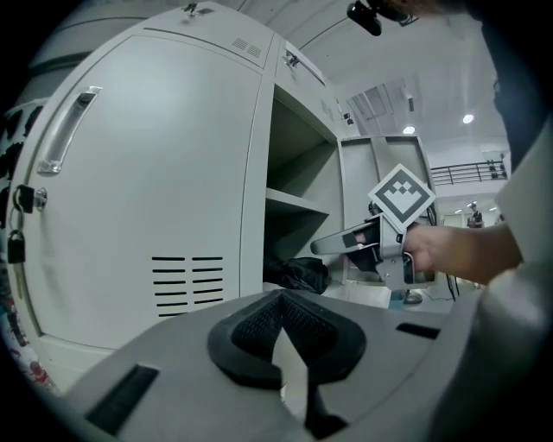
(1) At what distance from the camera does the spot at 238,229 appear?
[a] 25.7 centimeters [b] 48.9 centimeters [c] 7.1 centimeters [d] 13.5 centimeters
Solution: d
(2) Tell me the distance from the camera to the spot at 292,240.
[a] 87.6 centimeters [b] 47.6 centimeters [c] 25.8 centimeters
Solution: b
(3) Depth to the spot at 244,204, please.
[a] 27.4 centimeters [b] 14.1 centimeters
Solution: b
